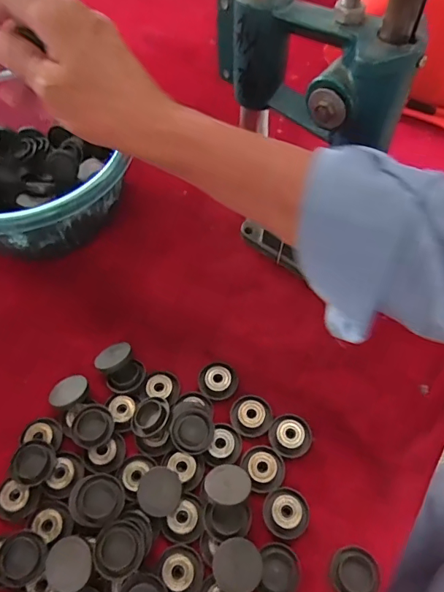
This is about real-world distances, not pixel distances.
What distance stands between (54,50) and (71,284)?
0.686 ft

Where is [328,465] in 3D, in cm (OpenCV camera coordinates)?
(8.3, 13.1, 35.0)

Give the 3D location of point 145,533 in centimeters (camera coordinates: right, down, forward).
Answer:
(-5.3, 16.5, 31.4)

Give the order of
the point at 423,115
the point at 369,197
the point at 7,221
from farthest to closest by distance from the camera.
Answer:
the point at 423,115
the point at 7,221
the point at 369,197

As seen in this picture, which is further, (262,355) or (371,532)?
(262,355)

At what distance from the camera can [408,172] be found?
10.86 inches

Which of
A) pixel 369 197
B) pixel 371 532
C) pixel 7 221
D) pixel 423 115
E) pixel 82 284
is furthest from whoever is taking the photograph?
pixel 423 115

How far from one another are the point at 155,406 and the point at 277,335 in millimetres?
126

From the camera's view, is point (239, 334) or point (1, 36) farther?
point (239, 334)

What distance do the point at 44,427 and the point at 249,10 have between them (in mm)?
347

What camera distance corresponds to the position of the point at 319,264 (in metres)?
0.286

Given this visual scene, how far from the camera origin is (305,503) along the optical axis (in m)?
0.332

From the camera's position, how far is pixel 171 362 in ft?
1.302

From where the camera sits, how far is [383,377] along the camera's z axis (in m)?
0.387

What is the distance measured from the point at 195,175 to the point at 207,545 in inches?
10.02

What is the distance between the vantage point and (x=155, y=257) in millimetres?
455

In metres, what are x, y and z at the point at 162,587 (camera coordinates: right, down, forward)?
(-0.039, 0.193, 0.299)

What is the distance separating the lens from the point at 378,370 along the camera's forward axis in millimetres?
388

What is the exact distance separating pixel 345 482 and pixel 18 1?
0.392m

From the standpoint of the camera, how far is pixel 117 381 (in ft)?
1.232

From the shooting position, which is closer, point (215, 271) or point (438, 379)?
point (438, 379)

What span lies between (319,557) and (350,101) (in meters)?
0.317

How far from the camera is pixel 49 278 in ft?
1.398
